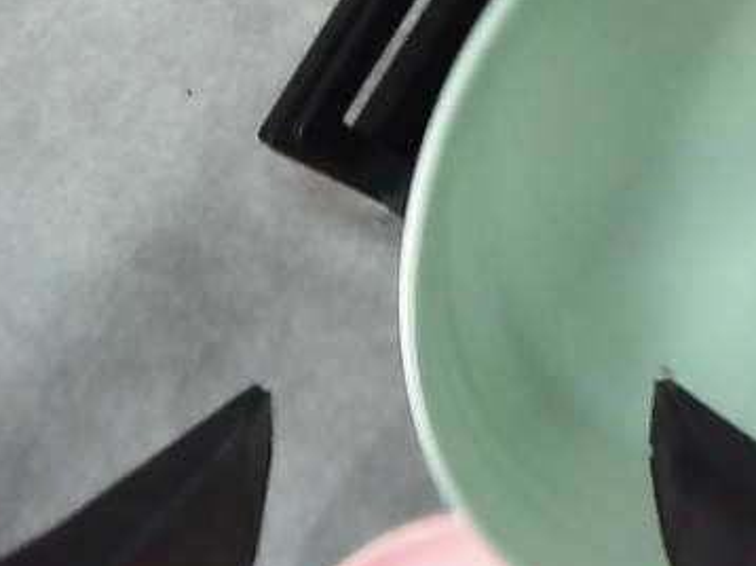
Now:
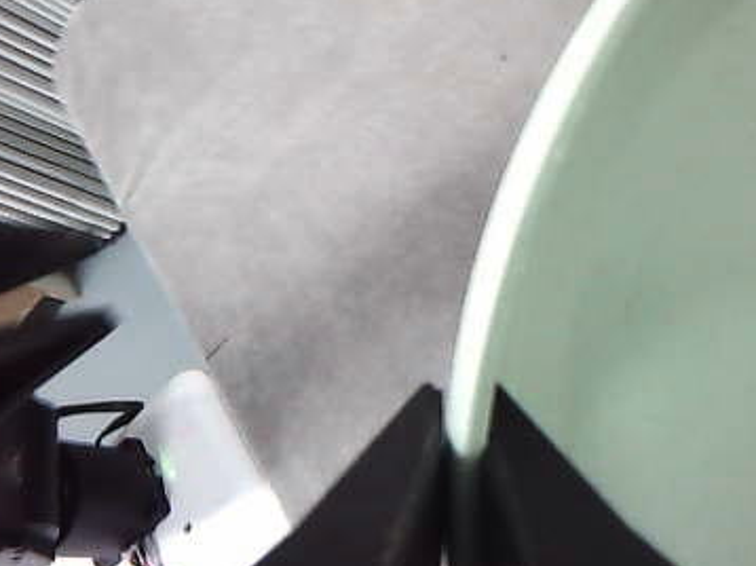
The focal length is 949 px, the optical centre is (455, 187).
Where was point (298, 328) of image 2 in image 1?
[7, 441]
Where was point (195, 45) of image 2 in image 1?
out of view
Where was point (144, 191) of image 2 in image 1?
out of view
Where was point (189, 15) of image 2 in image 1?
out of view
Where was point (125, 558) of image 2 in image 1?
out of view
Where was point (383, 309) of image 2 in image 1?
[93, 398]
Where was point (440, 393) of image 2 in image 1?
on the gripper
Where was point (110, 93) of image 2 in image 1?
out of view
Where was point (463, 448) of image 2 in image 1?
moved
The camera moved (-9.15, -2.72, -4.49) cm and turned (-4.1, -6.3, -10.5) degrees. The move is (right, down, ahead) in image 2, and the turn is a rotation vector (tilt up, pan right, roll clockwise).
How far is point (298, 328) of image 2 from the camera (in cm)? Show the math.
In image 1: (7, 441)
Lens distortion: small
Corrected for the turn = (7, 441) rotated by (4.1, 6.3, 10.5) degrees = (103, 289)
Shift in x = 103 - 298 = -195 px
Pixels from centre = 103 - 455 = -352 px
Depth = (focal length · move right - pixels from centre · move ahead) / shift = (949 · (-9.15) - (-352) · (-4.49)) / (-195) = (-8683.35 - 1580.48) / (-195) = -10263.83 / (-195) = 52.6 cm
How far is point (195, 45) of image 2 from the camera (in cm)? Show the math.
In image 1: out of view, so can't triangulate
Depth by eye ≈ 65.2 cm
